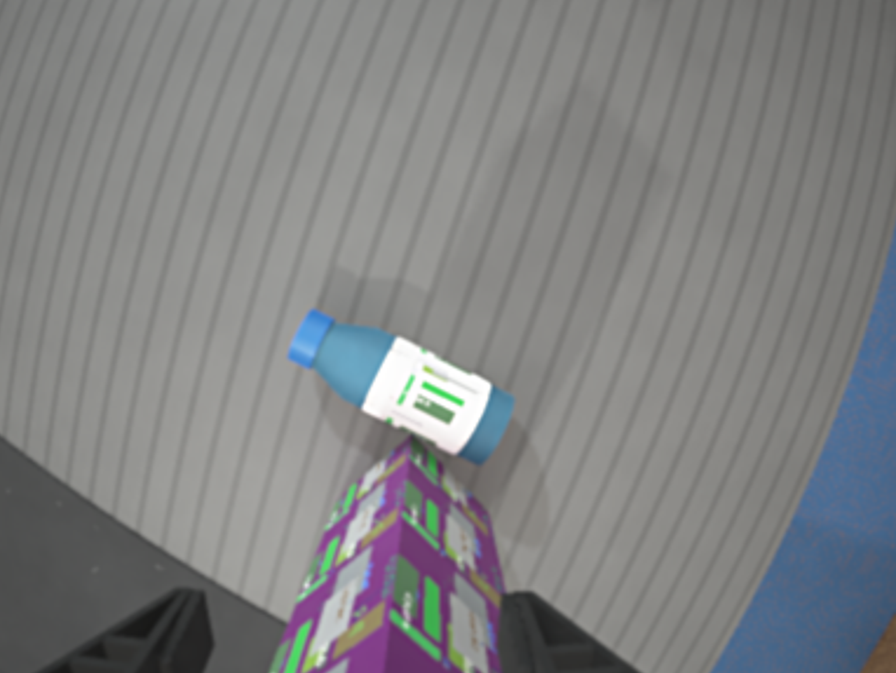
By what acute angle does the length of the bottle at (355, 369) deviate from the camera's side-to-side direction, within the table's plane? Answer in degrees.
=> Roughly 27°
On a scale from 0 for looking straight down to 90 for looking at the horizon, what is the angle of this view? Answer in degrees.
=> Roughly 7°
